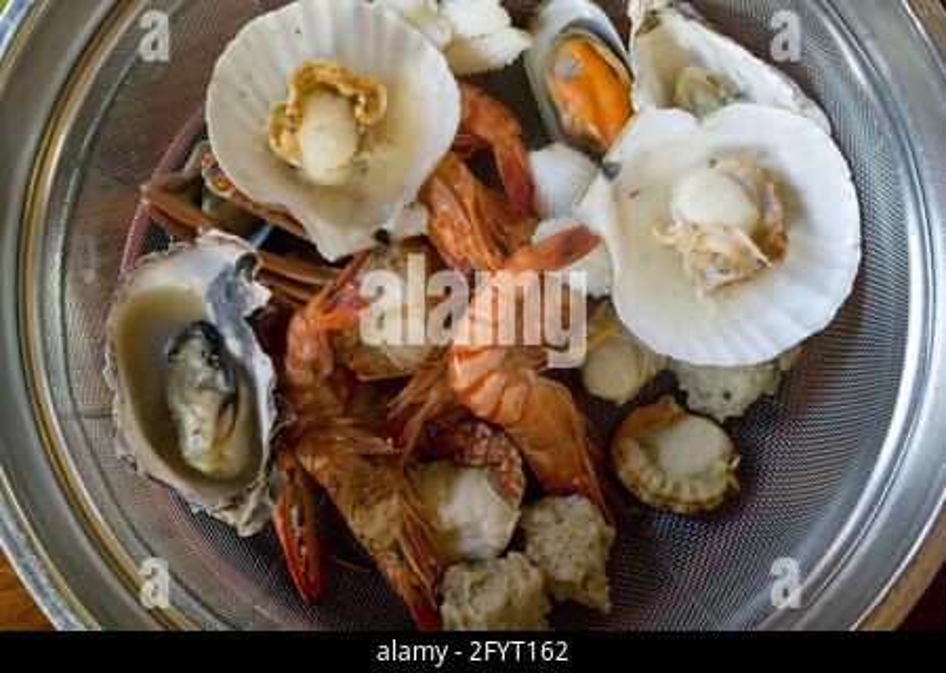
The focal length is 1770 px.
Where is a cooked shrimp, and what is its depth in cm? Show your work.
Pixel: (358, 453)
Edge pixels: (303, 310), (421, 625)
Size in pixels = sqrt((421 - 303)**2 + (625 - 310)**2) = 336 px
Physical size ~ 12.1 cm
Distance = focal length * physical size / size in pixels = 1770 * 12.1 / 336 = 63.7 cm
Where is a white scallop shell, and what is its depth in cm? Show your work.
Pixel: (749, 301)
Edge pixels: (591, 188), (854, 278)
Size in pixels = sqrt((854 - 591)**2 + (278 - 188)**2) = 278 px
Physical size ~ 10.1 cm
Distance = focal length * physical size / size in pixels = 1770 * 10.1 / 278 = 64.3 cm
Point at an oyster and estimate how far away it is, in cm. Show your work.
Pixel: (196, 379)
Edge pixels: (177, 247), (217, 516)
Size in pixels = sqrt((217 - 177)**2 + (516 - 247)**2) = 272 px
Physical size ~ 9.6 cm
Distance = focal length * physical size / size in pixels = 1770 * 9.6 / 272 = 62.5 cm
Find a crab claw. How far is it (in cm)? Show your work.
Pixel: (299, 528)
Edge pixels: (286, 453), (310, 604)
Size in pixels = sqrt((310 - 286)**2 + (604 - 453)**2) = 153 px
Physical size ~ 5.6 cm
Distance = focal length * physical size / size in pixels = 1770 * 5.6 / 153 = 64.8 cm
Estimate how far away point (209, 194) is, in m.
0.65
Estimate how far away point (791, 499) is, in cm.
65.9
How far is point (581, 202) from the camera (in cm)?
63.3
